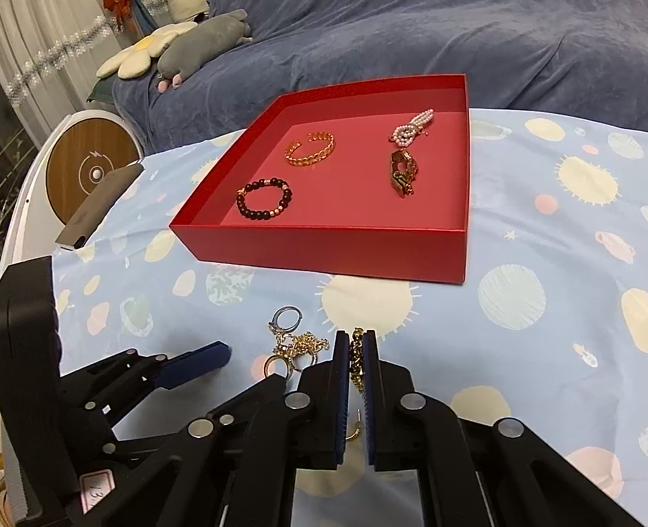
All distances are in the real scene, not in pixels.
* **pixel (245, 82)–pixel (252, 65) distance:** 0.057 metres
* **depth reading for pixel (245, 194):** 0.332 metres
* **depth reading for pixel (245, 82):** 0.824 metres
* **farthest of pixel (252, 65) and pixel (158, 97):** Pixel (158, 97)
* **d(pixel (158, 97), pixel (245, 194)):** 1.081 metres
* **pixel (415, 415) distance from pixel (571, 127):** 0.365 metres
